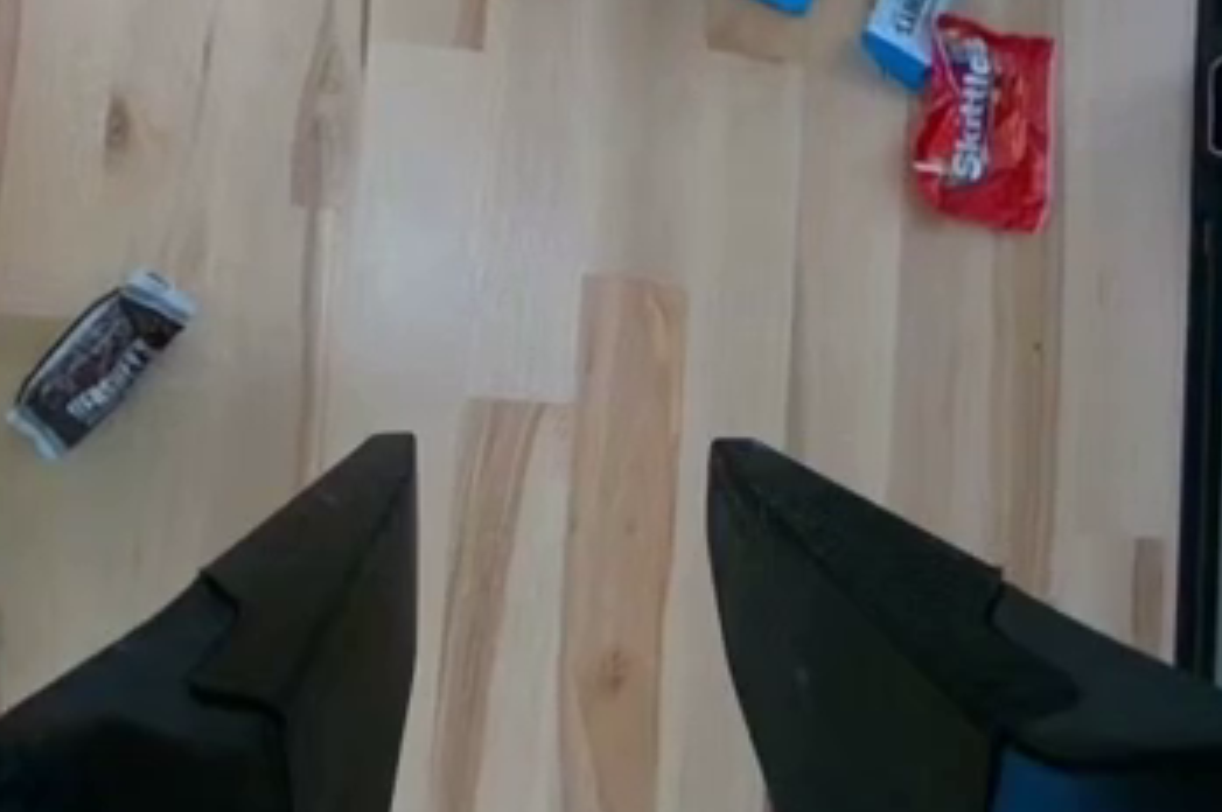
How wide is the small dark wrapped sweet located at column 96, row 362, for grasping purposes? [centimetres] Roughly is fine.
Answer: 3 centimetres
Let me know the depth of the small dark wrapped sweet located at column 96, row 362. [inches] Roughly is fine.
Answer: 15 inches
